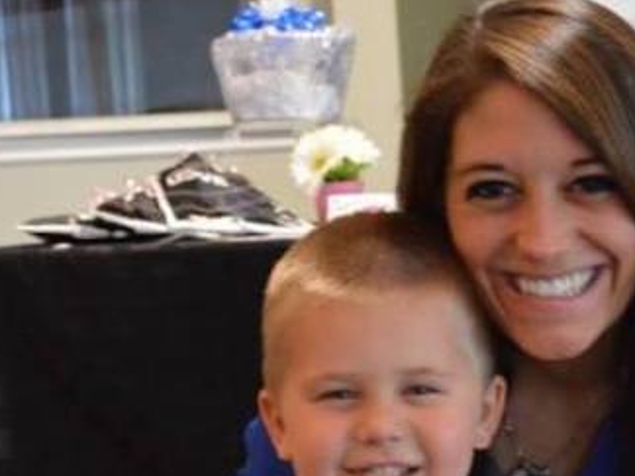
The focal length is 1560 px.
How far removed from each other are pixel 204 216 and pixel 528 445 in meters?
0.72

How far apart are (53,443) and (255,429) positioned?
53cm

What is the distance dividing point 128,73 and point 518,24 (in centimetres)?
314

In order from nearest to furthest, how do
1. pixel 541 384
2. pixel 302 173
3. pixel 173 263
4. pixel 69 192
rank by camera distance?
pixel 541 384, pixel 173 263, pixel 302 173, pixel 69 192

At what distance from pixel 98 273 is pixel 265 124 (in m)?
0.75

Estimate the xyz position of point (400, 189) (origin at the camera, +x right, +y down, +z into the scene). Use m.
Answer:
(0.06, -0.04, 1.19)

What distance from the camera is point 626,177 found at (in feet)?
3.40

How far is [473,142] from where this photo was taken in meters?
1.08

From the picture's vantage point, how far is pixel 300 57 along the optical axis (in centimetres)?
239

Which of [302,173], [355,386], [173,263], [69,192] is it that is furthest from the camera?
[69,192]

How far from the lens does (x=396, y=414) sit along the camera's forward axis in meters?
1.03

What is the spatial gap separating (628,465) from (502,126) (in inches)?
11.6

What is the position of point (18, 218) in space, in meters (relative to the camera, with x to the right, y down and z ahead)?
(-0.71, -0.05, 3.72)

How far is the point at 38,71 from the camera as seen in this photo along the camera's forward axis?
409 centimetres

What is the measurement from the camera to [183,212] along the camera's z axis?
6.11 ft

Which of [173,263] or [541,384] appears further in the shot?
[173,263]

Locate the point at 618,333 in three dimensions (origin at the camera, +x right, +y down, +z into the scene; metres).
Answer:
(0.23, 0.07, 1.19)

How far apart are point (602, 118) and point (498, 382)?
0.20 meters

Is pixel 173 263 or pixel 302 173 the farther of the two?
pixel 302 173

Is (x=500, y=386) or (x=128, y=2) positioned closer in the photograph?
(x=500, y=386)

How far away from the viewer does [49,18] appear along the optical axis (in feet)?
13.6

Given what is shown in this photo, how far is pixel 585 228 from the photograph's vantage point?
1062 millimetres

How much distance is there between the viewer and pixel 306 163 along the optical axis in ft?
6.77
